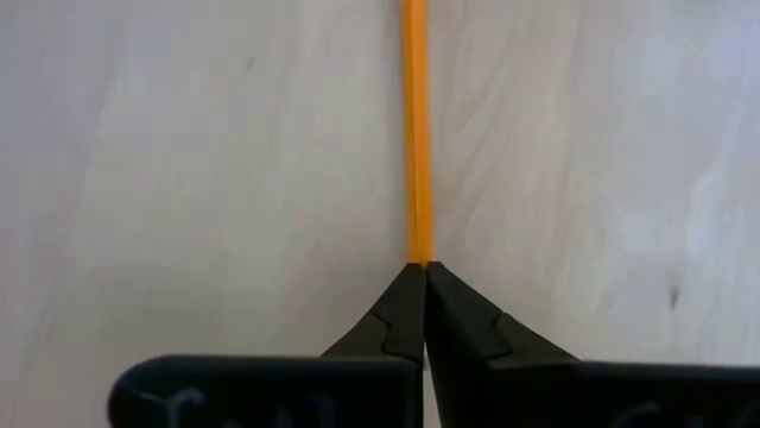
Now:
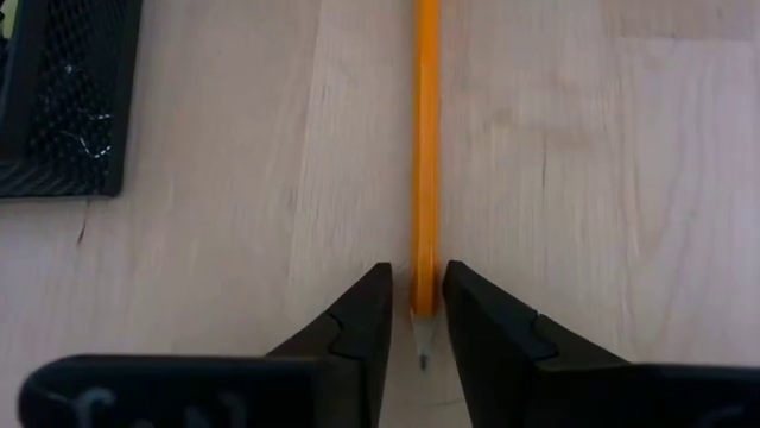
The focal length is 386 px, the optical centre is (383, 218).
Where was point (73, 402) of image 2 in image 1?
on the gripper
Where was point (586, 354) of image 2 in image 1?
on the gripper
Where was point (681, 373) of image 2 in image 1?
on the gripper
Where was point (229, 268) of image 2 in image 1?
[43, 43]
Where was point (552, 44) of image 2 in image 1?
out of view
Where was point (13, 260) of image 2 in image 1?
out of view
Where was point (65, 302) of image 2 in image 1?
out of view
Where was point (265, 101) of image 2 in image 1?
out of view
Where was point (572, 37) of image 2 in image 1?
out of view
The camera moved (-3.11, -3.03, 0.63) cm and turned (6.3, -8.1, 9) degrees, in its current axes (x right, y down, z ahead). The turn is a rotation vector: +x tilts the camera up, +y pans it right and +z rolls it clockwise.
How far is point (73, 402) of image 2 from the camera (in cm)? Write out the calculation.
Match in image 1: it moves with the camera, so can't triangulate
Depth ≈ 3.5 cm
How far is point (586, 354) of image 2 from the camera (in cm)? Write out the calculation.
Match in image 1: it moves with the camera, so can't triangulate
Depth ≈ 5.9 cm
